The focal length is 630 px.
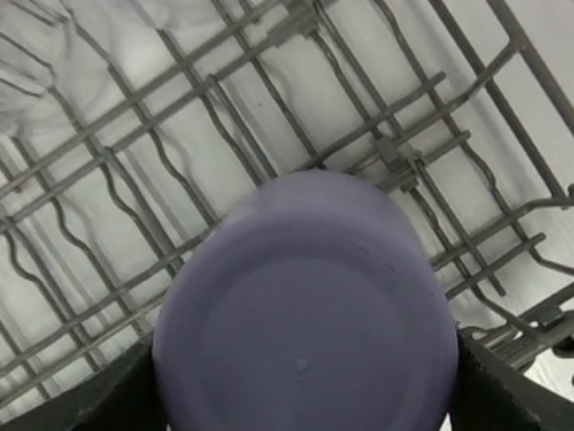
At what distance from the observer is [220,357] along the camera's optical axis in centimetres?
12.1

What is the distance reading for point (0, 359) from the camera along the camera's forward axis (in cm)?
30.9

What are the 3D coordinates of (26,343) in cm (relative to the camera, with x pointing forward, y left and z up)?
(30.8, 12.6, -6.2)

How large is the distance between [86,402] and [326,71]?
22.0 centimetres

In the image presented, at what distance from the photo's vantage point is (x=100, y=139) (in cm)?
30.4

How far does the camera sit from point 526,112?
0.280 meters

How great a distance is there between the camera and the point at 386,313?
0.117 m

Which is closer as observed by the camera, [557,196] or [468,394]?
[468,394]

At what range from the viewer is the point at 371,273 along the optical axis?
11.7cm

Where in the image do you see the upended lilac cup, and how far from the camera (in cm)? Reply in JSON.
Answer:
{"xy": [307, 304], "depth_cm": 11.8}

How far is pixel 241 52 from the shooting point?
296 millimetres

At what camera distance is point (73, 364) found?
1.001 feet

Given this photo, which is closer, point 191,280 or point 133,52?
point 191,280

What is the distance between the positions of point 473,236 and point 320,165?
77 millimetres

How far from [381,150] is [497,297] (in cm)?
8.5

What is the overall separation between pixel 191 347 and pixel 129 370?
12 mm

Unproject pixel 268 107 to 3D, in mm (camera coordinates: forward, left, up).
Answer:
(295, 8, 49)

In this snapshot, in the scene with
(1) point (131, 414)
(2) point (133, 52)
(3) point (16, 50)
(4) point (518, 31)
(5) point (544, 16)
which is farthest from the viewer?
(2) point (133, 52)
